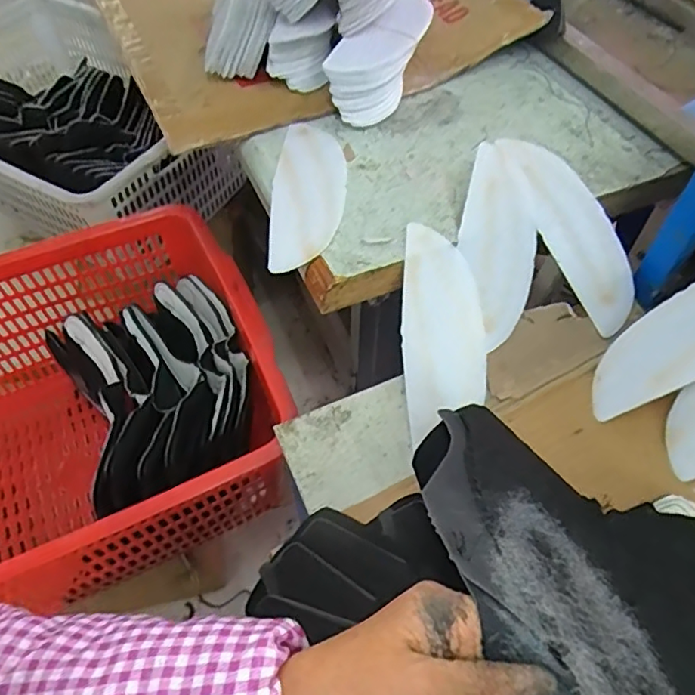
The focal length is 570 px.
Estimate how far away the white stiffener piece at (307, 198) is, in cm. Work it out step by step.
Edge pixels: (307, 123), (294, 270)
Physical size ≈ 14.6 cm
Apparent size = √((307 - 294)² + (270 - 123)²) = 148 px
Depth = focal length · physical size / apparent size = 570 · 14.6 / 148 = 56.2 cm
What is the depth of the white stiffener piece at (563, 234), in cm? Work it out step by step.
Edge pixels: (509, 139), (618, 331)
Physical size ≈ 21.0 cm
Apparent size = √((618 - 509)² + (331 - 139)²) = 221 px
Depth = focal length · physical size / apparent size = 570 · 21.0 / 221 = 54.2 cm
